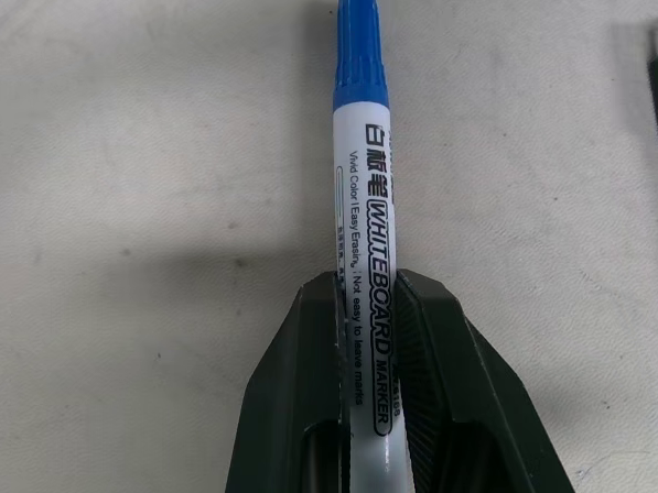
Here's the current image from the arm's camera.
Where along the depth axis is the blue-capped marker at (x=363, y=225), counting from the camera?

9.3 cm

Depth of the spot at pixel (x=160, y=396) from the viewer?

9.8 cm

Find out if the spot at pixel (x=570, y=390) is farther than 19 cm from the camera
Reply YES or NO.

NO

